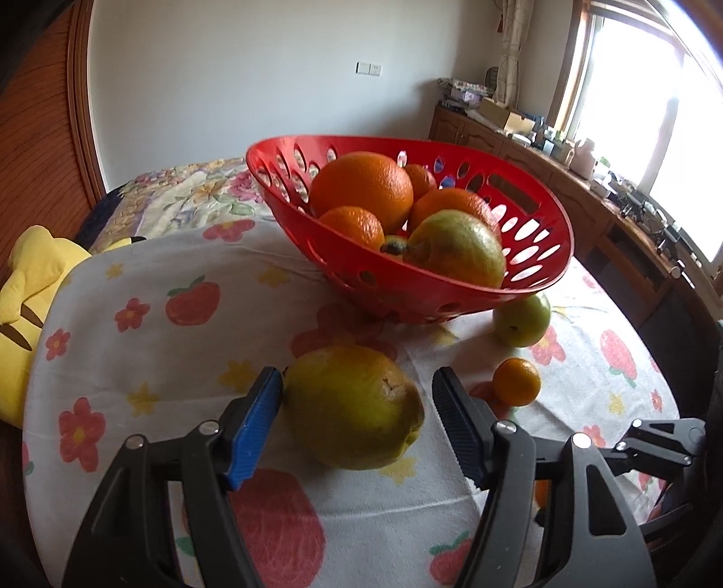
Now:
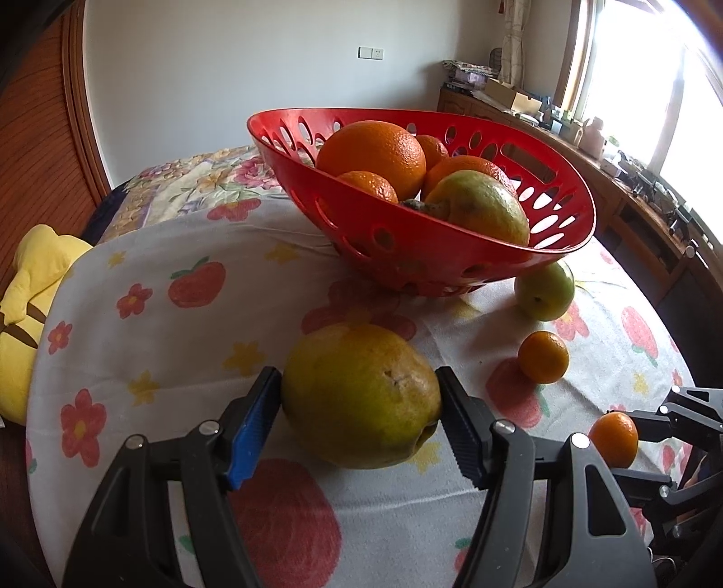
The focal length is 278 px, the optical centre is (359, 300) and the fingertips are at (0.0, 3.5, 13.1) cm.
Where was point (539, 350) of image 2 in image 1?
[513, 375]
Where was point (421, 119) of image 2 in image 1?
[412, 148]
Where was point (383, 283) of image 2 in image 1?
[368, 310]
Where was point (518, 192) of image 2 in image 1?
[500, 224]
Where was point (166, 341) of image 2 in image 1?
[164, 356]
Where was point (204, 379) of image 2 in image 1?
[200, 394]
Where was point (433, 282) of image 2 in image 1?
[413, 313]
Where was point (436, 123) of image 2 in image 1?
[426, 153]
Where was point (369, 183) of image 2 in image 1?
[357, 220]
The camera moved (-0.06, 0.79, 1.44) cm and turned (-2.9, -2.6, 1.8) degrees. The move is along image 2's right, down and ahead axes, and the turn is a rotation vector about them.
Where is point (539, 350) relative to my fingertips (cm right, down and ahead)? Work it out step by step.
Match in image 1: (513, 375)
Lens distortion: too large to triangulate
Depth ≈ 13.7 cm
Right of the camera ≈ 10.7 cm
Down from the camera ≈ 3.0 cm
From the fingertips = (right, down, depth) - fingertips = (10.7, 3.0, 13.7) - (0.0, 3.5, 13.1) = (10.7, -0.5, 0.6) cm
Would closing now pinch that exact spot? no
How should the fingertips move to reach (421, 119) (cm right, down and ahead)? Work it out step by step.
Match in image 1: (412, 148)
Lens distortion: too large to triangulate
Depth ≈ 24.1 cm
Right of the camera ≈ 6.5 cm
Down from the camera ≈ -18.9 cm
From the fingertips = (right, down, depth) - fingertips = (6.5, -18.9, 24.1) - (0.0, 3.5, 13.1) = (6.5, -22.4, 11.0) cm
Would closing now pinch that exact spot? no
